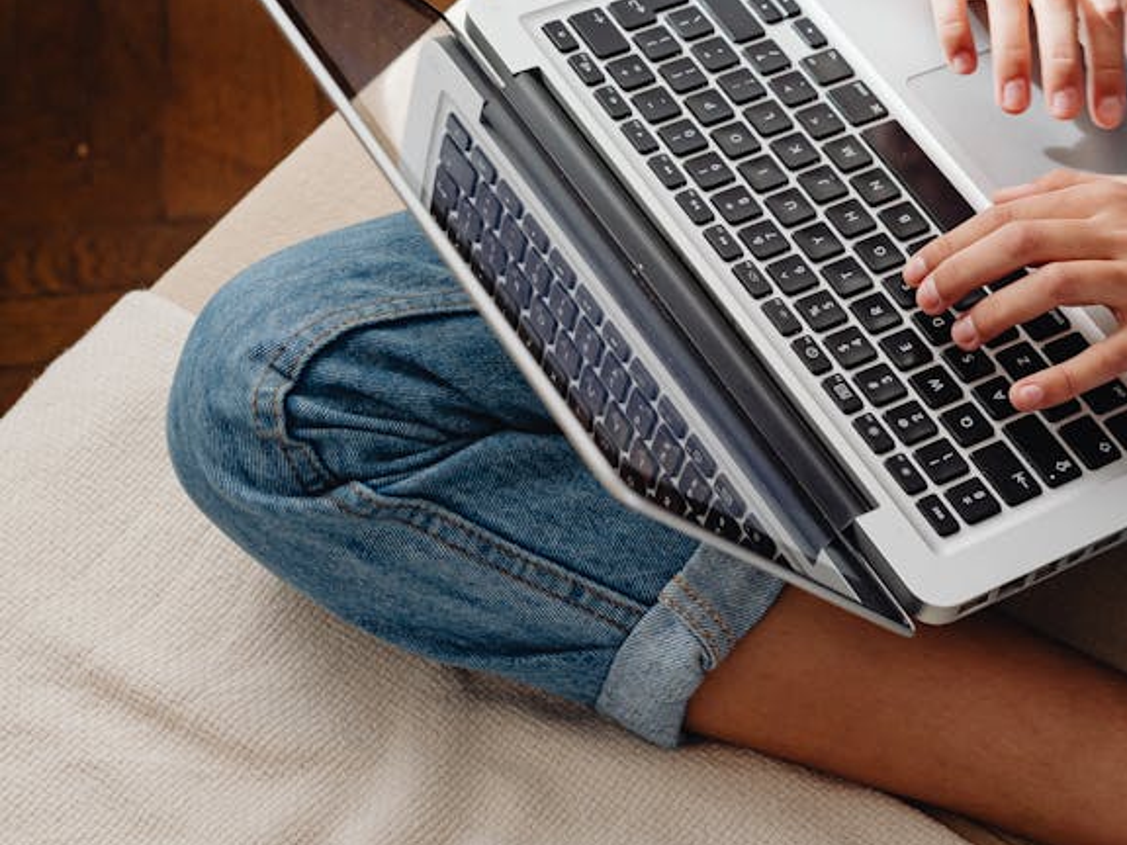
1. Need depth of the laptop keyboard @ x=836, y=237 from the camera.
129 centimetres.
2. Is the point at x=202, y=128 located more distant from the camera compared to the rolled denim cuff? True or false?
True.
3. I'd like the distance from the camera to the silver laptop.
129 centimetres.
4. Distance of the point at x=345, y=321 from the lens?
129 centimetres.
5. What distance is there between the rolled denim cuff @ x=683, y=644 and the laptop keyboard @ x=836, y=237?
17 centimetres.
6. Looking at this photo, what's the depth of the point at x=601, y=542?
128 centimetres.
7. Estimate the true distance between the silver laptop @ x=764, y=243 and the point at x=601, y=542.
13 centimetres.
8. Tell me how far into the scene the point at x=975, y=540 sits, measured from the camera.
121 centimetres.
